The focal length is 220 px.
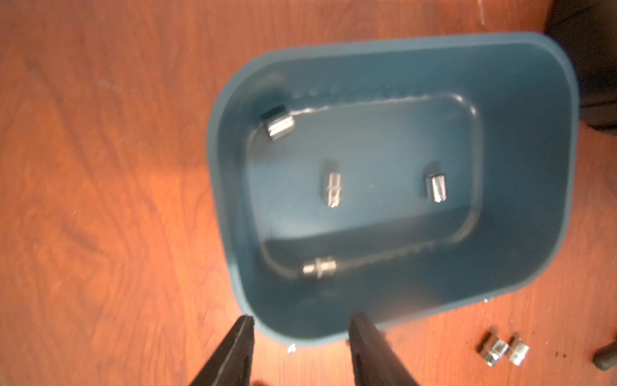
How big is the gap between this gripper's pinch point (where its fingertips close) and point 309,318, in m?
0.064

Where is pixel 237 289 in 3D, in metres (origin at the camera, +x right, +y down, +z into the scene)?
(-0.039, 0.050, 0.126)

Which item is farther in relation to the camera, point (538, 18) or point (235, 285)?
point (538, 18)

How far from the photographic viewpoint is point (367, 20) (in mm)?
178

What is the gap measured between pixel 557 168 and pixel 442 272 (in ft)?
0.360

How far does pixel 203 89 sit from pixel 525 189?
0.899 feet

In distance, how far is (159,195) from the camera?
17.3cm

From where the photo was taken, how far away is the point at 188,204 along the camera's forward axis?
0.178m

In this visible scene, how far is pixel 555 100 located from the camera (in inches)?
6.00

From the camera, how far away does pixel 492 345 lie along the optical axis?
24.6 centimetres

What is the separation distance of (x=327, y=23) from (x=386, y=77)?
68mm

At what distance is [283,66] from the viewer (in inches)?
4.59

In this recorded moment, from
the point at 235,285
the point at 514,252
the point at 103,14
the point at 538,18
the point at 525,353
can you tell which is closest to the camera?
the point at 235,285

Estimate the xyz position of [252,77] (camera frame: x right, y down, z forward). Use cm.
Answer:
(-2.7, -5.7, 11.1)

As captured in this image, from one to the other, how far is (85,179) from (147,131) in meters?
0.057

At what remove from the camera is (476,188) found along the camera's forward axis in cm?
21.5

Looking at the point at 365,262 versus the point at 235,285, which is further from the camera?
the point at 365,262

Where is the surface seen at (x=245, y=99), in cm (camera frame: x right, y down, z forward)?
(-3.5, -5.3, 12.6)

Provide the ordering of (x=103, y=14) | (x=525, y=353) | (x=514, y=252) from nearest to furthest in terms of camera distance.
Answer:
(x=103, y=14) → (x=514, y=252) → (x=525, y=353)

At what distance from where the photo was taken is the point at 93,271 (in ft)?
0.569

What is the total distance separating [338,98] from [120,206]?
0.627 feet

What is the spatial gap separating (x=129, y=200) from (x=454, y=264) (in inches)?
10.85

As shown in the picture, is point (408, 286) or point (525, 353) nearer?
point (408, 286)

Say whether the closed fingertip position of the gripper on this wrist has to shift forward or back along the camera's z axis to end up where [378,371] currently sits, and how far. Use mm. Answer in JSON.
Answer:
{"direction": "back", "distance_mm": 32}

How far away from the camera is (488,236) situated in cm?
20.3

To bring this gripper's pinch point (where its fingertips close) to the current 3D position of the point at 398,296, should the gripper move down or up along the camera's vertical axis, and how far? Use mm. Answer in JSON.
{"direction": "down", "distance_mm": 21}

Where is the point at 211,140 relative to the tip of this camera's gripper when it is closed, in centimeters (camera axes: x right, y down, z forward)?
(-4.8, -7.7, 1.6)
